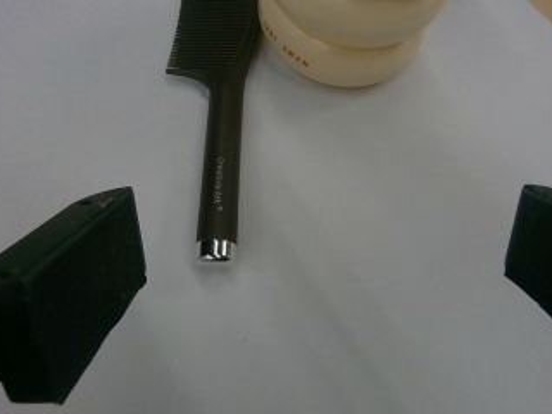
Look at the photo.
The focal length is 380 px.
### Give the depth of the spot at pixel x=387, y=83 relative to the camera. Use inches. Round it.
9 inches

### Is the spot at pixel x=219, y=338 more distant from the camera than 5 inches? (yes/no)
Yes

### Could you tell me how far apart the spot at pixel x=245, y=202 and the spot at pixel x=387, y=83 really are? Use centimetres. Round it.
12 centimetres

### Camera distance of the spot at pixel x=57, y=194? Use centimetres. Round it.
19 centimetres

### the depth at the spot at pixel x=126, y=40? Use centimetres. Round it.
23 centimetres

